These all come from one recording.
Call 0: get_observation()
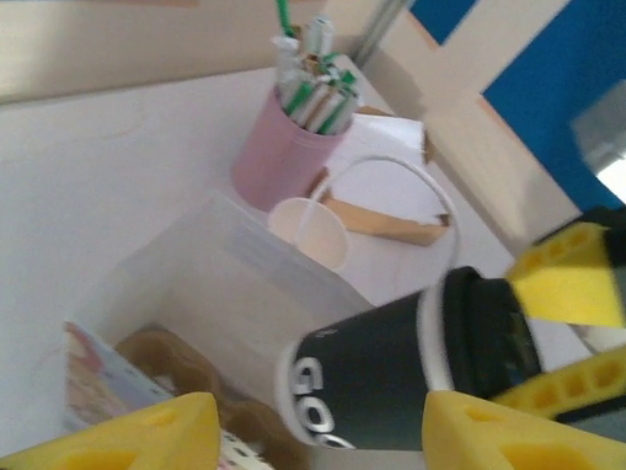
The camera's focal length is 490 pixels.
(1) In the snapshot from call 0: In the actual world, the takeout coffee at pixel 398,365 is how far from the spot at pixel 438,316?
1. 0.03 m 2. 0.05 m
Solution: 1
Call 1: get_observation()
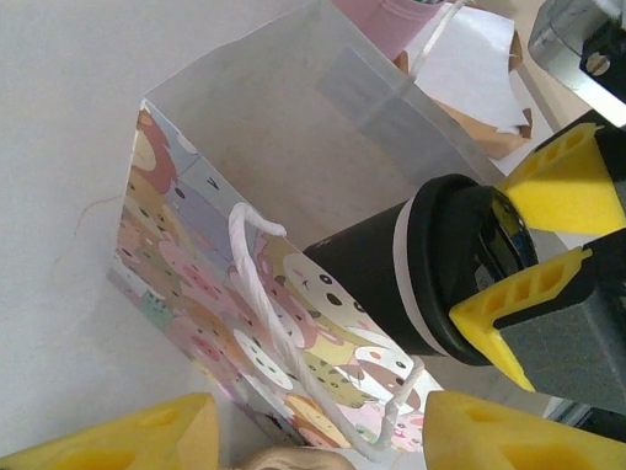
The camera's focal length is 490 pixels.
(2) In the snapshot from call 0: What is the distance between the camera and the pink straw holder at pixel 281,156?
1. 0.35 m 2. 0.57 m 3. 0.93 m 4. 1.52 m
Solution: 2
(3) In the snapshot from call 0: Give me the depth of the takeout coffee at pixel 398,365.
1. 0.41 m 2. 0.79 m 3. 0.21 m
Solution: 3
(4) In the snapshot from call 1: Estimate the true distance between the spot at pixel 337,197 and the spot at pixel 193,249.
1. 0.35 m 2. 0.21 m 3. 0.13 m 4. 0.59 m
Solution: 3
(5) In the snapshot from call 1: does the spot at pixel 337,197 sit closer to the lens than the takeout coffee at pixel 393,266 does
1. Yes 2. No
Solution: 2
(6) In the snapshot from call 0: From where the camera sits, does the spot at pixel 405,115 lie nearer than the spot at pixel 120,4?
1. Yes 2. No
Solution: 2
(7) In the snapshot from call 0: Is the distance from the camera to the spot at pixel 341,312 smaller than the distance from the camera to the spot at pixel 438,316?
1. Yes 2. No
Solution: 2
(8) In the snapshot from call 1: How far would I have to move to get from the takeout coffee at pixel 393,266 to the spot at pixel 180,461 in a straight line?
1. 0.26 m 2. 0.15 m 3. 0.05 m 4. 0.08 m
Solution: 2
